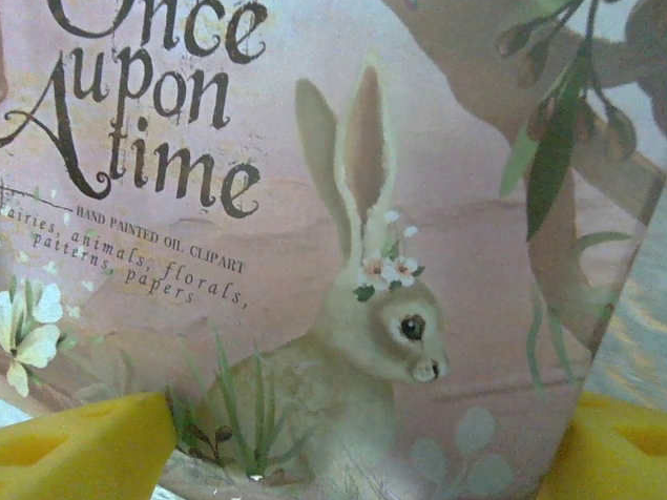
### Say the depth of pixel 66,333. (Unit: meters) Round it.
0.10m

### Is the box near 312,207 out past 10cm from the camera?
no

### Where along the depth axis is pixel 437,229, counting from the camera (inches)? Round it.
3in

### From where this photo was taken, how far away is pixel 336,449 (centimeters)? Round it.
8cm

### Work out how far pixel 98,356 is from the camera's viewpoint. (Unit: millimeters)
99mm

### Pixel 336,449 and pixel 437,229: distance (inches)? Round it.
2in

